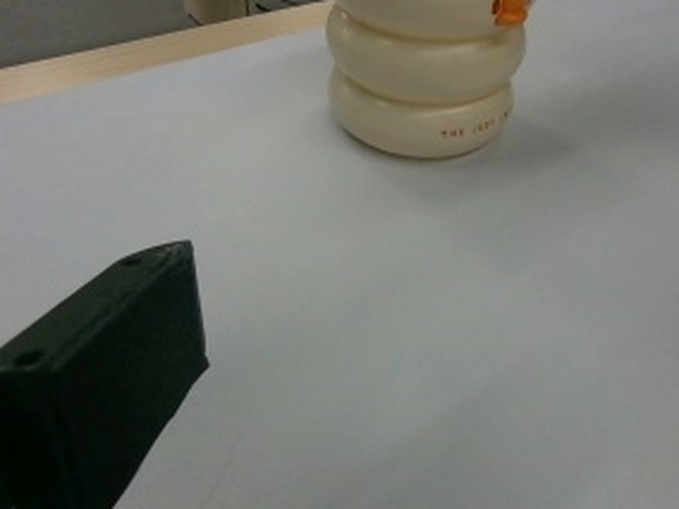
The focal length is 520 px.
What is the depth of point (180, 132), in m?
0.288
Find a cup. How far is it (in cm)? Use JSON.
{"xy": [429, 15], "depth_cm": 22.1}
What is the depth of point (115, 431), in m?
0.068
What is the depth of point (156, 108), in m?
0.304
